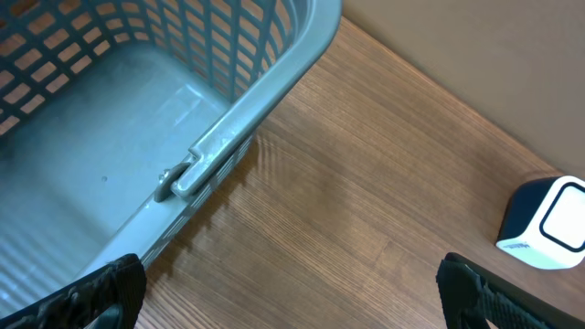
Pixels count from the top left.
required lateral move for the basket at pixel (x=144, y=82): left
the basket at pixel (x=144, y=82) distance along gripper axis: 34 cm
